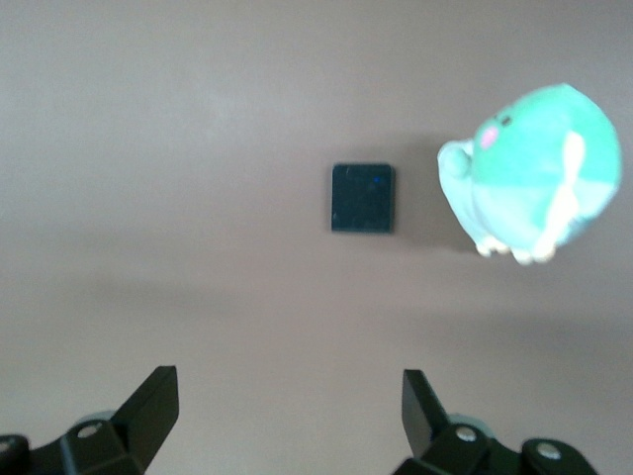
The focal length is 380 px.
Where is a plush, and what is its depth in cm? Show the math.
Pixel: (537, 172)
Edge pixels: (498, 113), (575, 237)
Size in pixels = √((575 - 498)² + (237 - 113)²) = 146 px
True size ≈ 11.1 cm
Depth = focal length · true size / size in pixels = 380 · 11.1 / 146 = 28.9 cm
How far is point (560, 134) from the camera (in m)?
0.265
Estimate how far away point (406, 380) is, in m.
0.141
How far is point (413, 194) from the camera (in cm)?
46.1
